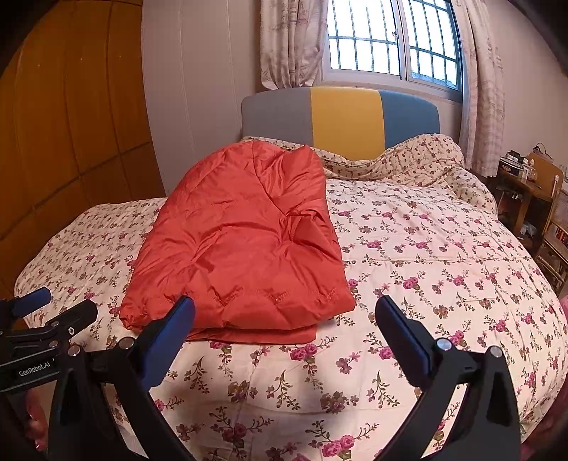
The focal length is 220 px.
The spot at (280, 423) lies at roughly 153 mm from the camera.
In the real scene, the spot at (117, 319) and the spot at (150, 344) are separated by 293 mm, point to point.
The photo places the spot at (106, 240) at a depth of 458 mm.
A straight line from the spot at (344, 67) to the spot at (106, 240) would be 1732 mm long.
From the camera's viewpoint, the farther of the spot at (250, 244) and the spot at (150, 344) is the spot at (250, 244).
The estimated distance from the spot at (250, 244) to the spot at (453, 126) is 1692 mm.
Looking at the spot at (344, 67) and the spot at (117, 319), the camera sits closer to the spot at (117, 319).
